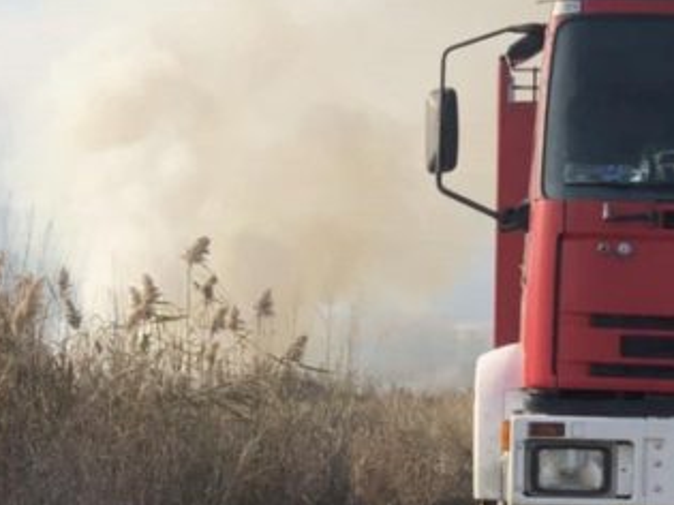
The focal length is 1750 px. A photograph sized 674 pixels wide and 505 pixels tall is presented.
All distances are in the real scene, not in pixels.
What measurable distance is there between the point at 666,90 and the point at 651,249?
0.79 metres

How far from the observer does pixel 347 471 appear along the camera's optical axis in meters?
13.5

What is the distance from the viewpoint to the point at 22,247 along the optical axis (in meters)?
15.0

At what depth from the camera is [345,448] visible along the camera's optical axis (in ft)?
44.9

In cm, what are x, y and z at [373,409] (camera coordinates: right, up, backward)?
(32, -136, -1523)

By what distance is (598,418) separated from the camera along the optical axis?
7.34m

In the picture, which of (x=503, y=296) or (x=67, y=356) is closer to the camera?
(x=503, y=296)

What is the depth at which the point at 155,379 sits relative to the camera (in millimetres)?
13945

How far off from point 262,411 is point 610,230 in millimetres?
6583

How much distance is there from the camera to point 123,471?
1285 cm

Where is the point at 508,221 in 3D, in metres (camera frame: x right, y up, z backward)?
(0.89, 0.16, -9.07)

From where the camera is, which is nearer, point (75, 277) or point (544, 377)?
point (544, 377)

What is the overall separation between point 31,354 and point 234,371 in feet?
5.32

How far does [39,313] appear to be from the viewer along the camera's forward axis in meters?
14.2

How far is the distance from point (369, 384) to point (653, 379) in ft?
28.1

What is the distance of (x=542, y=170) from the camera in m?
7.86

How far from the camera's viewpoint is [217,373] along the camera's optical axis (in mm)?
14191

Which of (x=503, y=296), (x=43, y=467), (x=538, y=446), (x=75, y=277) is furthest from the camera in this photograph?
(x=75, y=277)

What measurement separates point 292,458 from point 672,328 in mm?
6184

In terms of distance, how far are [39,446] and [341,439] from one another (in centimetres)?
230

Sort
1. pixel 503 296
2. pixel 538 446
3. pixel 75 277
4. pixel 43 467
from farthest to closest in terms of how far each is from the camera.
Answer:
pixel 75 277 → pixel 43 467 → pixel 503 296 → pixel 538 446

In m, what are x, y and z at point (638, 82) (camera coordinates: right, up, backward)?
(1.38, 0.78, -7.92)

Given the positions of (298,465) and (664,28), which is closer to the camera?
(664,28)
